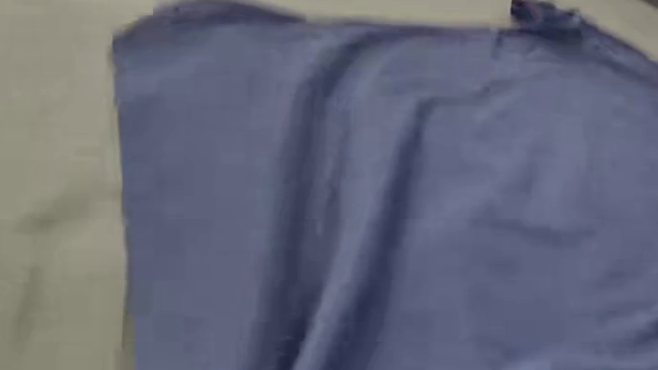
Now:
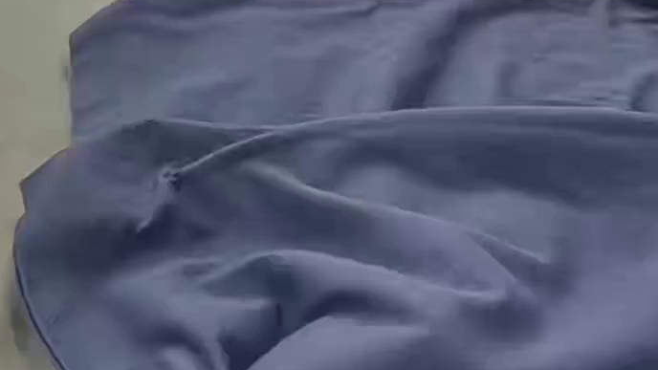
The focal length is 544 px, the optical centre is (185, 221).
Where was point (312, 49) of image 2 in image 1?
[263, 50]
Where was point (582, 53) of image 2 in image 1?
[457, 59]
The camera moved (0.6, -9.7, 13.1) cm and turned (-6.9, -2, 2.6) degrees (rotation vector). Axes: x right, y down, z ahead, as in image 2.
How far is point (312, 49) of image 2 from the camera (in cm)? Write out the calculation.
In image 1: (263, 50)
Lens distortion: too large to triangulate
Depth ≈ 24.5 cm
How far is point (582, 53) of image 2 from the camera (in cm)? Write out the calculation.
In image 1: (457, 59)
Lens distortion: too large to triangulate
Depth ≈ 25.1 cm
